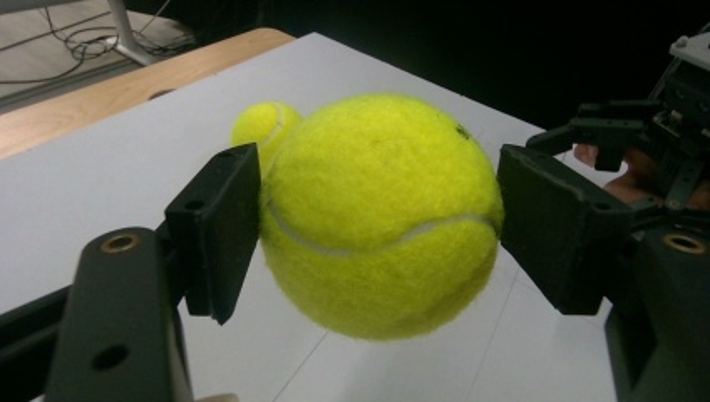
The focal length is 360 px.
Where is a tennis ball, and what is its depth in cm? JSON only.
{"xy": [380, 201], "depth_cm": 8.6}
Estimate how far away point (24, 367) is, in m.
0.06
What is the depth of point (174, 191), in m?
0.30
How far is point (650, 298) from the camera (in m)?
0.06
